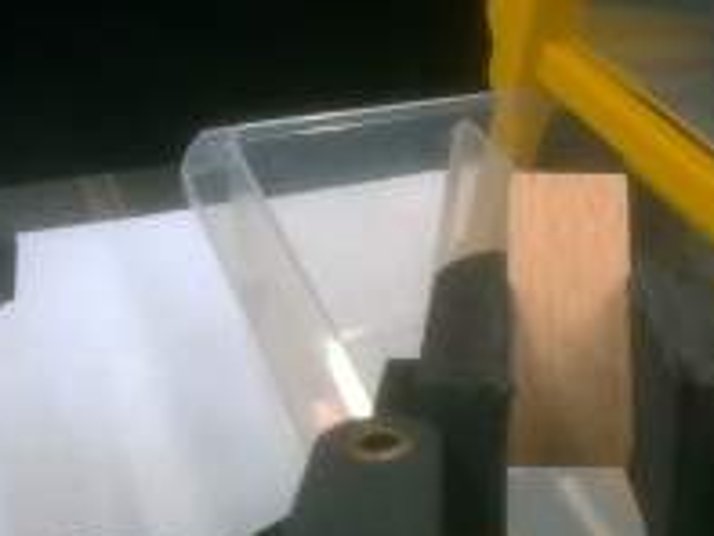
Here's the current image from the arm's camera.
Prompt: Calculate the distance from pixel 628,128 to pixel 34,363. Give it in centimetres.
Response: roughly 31.5 cm

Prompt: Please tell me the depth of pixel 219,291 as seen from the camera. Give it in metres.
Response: roughly 0.453 m

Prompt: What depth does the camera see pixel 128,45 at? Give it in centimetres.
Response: roughly 107.3 cm

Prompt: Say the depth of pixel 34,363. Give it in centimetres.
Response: roughly 40.6 cm

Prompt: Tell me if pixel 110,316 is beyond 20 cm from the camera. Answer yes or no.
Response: yes

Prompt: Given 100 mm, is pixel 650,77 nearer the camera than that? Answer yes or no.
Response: no

